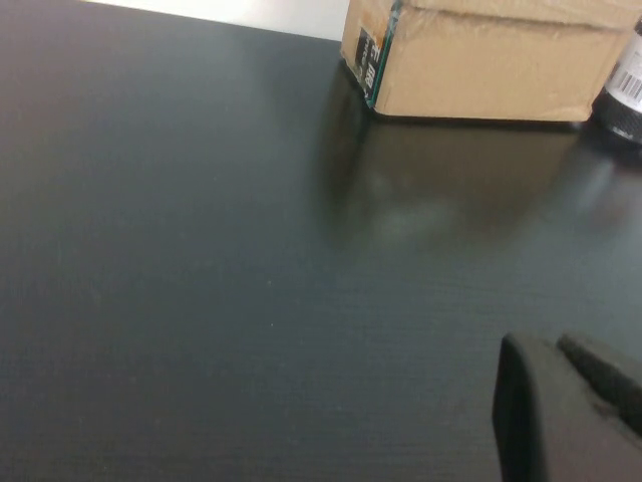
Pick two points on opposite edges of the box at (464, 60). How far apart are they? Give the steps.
Physical size ≈ 21.7 cm
Edges: (346, 60), (616, 60)
Size in the image = 616 − 346 = 270 px
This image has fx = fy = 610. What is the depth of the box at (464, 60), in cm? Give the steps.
Depth = focal length × physical size / size in the image = 610 × 21.7 / 270 = 49.0 cm
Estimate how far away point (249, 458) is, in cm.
23.6
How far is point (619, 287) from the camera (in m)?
0.367
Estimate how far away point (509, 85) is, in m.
0.483
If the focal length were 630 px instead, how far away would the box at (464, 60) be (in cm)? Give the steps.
Depth = focal length × physical size / size in the image = 630 × 21.7 / 270 = 50.6 cm
